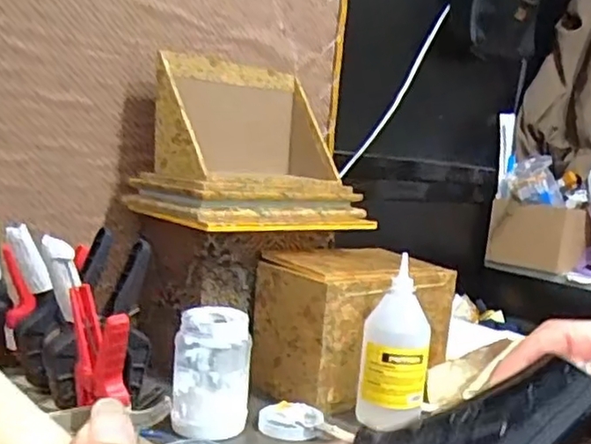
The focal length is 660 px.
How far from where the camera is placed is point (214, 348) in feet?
2.237

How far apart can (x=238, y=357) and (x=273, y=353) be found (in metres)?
0.136

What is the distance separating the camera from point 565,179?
1.498 meters

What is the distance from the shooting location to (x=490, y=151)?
5.359 ft

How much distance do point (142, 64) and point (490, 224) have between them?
93.0cm

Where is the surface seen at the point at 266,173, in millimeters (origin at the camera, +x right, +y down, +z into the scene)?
(-37, -68, 985)

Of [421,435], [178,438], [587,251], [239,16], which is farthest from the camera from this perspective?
[587,251]

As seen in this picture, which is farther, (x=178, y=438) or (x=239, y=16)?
(x=239, y=16)

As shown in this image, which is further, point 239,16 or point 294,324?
point 239,16

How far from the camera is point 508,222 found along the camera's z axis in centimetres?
149.8

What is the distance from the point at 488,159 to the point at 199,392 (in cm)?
117.4

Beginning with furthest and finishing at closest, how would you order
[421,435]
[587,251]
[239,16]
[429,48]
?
[587,251] > [429,48] > [239,16] > [421,435]

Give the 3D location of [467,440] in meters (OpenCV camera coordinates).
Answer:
(0.059, 0.075, 0.216)

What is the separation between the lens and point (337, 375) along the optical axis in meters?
0.762

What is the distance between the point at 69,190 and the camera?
0.854 metres

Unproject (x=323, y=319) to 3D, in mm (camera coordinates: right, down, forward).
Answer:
(33, 112, 753)

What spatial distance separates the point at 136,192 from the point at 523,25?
3.205 feet

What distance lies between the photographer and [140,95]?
892 mm

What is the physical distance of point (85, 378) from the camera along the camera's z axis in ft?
1.259

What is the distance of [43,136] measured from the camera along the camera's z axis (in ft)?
2.708

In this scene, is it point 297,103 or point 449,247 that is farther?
point 449,247

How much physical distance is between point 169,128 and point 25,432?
2.220 ft

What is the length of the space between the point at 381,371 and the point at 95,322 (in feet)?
1.337
